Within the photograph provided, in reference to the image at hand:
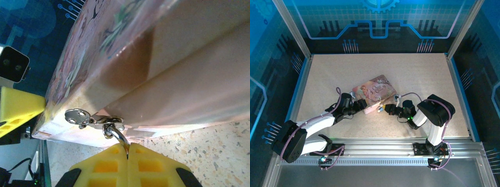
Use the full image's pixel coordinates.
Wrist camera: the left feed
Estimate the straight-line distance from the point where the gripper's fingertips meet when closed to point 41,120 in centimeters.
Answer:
9.9

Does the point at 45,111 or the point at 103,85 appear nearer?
the point at 103,85

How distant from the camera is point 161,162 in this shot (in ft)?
0.23

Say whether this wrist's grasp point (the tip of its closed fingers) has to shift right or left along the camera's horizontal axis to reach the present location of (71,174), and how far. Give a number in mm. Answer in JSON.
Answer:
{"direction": "left", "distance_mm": 22}

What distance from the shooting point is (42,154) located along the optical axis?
523mm

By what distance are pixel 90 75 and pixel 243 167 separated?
0.09 meters

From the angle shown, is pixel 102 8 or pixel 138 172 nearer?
pixel 138 172

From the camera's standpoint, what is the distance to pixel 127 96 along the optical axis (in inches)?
2.72

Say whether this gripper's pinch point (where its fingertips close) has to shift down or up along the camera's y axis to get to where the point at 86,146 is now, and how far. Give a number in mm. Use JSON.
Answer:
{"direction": "down", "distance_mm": 49}

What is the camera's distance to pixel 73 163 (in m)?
0.27

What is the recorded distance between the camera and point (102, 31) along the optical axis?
0.233 feet

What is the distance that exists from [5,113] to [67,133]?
6.3cm

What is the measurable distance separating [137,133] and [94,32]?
0.08 m

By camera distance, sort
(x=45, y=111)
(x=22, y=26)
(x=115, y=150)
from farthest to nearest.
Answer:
(x=22, y=26)
(x=45, y=111)
(x=115, y=150)

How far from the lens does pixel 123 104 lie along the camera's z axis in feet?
0.25

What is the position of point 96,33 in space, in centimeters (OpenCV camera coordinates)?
(-1.6, -3.3, 8.1)

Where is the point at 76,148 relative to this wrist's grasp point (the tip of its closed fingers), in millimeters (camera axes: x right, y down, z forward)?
(-92, 65, 190)

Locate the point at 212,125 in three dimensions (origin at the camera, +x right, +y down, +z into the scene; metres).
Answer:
(0.057, 0.020, 0.099)

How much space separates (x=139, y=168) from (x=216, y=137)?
0.188 ft

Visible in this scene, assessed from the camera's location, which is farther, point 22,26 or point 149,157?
point 22,26

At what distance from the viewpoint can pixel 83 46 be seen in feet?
0.31

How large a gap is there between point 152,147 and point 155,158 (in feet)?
0.21

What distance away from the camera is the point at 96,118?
9.6 centimetres

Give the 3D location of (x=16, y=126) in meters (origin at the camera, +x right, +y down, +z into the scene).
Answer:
(-0.111, 0.032, 0.154)

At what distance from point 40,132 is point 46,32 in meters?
0.62

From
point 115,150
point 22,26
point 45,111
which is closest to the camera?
point 115,150

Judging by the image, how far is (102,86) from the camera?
61mm
